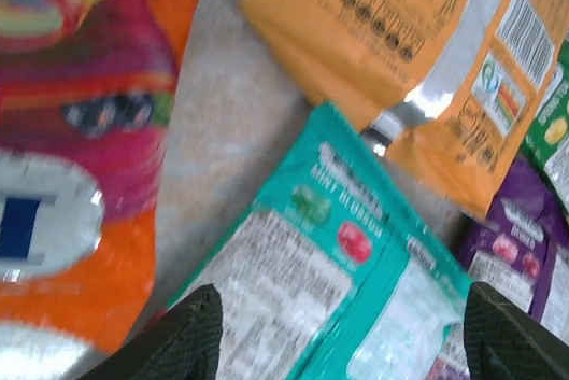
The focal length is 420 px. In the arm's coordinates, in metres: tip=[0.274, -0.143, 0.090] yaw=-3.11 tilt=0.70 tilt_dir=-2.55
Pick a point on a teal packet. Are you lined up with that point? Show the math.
Teal packet: at (280, 271)
Going straight down, the gripper lands at: (232, 233)
Gap right in the picture ≈ 0.015 m
Gap up in the picture ≈ -0.015 m
Picture right, in the arm's axes = (cos(yaw), sin(yaw)) = (cos(-3.11), sin(-3.11)) = (-1.000, -0.032)
Picture up, in the arm's axes = (-sin(yaw), cos(yaw)) = (0.032, -1.000)
Move = gap right × picture right + gap up × picture up = 0.015 × (-1.000, -0.032) + (-0.015) × (0.032, -1.000) = (-0.015, 0.015) m
Target = tip + move = (0.274, -0.143) + (-0.015, 0.015) = (0.259, -0.128) m
Distance to move = √((-0.015)² + 0.015²) = 0.021 m
Lined up (within 0.02 m)? 0.021 ≥ 0.02, so no
